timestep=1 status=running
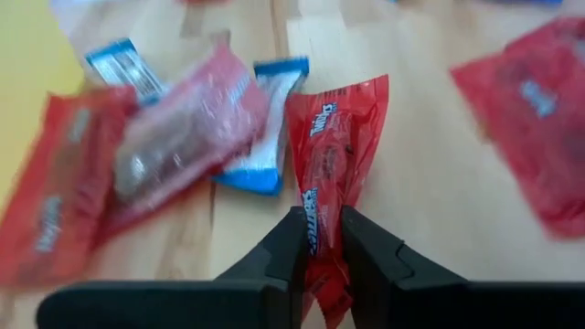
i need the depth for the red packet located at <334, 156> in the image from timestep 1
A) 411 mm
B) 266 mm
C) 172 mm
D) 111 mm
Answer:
D)
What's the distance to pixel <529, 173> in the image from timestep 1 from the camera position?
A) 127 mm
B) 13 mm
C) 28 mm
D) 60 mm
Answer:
A)
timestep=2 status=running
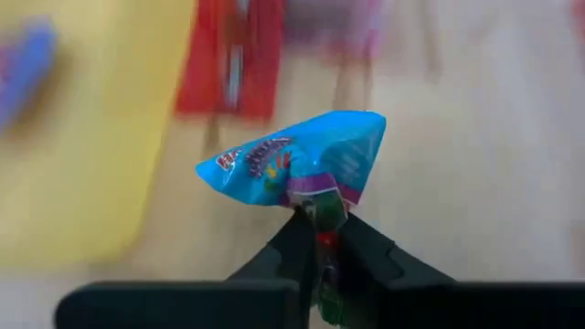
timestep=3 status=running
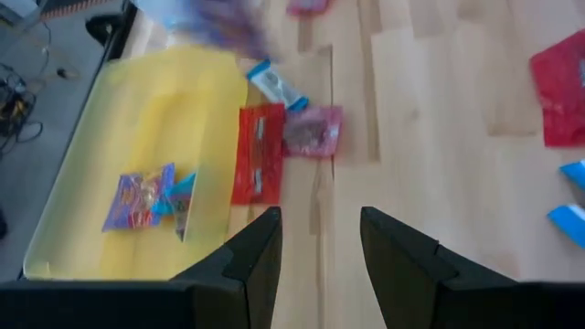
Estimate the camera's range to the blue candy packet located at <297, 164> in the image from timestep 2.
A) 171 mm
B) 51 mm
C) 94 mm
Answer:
C)
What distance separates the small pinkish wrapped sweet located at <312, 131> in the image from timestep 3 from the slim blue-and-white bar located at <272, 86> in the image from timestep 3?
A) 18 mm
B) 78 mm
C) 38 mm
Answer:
B)
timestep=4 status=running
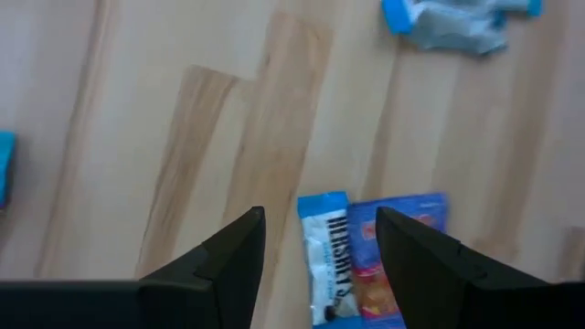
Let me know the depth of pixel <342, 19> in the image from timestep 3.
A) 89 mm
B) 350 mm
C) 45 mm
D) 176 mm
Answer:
B)
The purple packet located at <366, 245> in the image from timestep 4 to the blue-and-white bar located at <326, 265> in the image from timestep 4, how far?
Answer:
30 mm.
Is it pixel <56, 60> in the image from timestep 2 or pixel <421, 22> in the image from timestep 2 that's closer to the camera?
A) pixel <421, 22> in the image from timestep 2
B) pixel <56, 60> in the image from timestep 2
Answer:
B)
